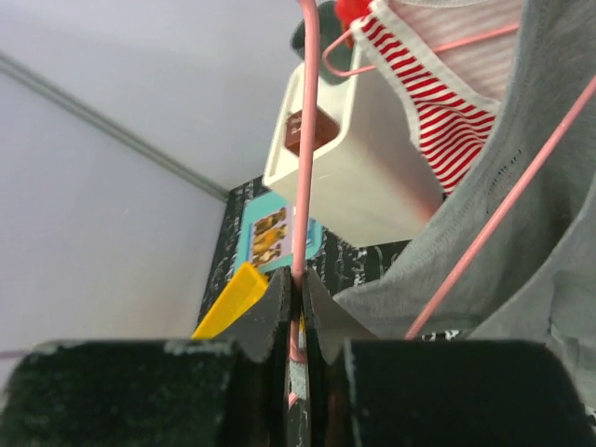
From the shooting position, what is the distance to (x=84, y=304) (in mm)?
835

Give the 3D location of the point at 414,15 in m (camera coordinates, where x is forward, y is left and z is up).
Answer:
(0.274, -0.086, 0.161)

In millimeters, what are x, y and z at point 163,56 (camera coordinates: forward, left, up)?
(773, 296, 366)

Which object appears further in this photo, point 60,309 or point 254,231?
point 254,231

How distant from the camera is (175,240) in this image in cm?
104.9

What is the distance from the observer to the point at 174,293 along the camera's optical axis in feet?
3.297

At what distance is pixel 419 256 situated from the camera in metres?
0.185

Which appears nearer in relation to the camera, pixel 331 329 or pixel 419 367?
pixel 419 367

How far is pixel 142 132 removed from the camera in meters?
0.997

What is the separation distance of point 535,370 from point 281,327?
6.1 cm

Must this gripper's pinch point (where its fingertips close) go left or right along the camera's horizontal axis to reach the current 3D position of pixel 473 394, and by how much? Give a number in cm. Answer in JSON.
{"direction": "right", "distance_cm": 1.7}

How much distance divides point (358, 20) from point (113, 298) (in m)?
0.851

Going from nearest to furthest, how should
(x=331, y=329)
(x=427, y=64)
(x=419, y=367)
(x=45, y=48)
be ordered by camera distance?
(x=419, y=367)
(x=331, y=329)
(x=427, y=64)
(x=45, y=48)

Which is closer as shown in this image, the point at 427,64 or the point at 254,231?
the point at 427,64

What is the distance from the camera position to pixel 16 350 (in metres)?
0.724

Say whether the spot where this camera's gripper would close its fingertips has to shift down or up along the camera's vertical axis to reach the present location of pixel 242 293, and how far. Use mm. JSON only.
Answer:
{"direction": "down", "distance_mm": 143}

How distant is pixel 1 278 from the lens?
735 mm

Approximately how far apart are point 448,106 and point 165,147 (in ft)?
2.950

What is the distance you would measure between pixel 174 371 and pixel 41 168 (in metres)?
1.013

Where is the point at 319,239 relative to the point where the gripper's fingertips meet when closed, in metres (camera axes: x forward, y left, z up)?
(0.673, -0.043, -0.008)

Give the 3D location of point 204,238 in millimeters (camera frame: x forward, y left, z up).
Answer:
(1126, 300, -35)

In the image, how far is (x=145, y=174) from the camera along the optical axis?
1032 mm

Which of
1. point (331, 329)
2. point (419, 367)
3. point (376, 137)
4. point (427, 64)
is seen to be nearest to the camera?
point (419, 367)

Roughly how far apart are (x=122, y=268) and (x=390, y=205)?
0.702 metres

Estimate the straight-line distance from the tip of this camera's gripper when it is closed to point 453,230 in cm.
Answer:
8.4

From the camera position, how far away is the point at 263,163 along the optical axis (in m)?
1.076

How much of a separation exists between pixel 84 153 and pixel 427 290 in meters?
0.981
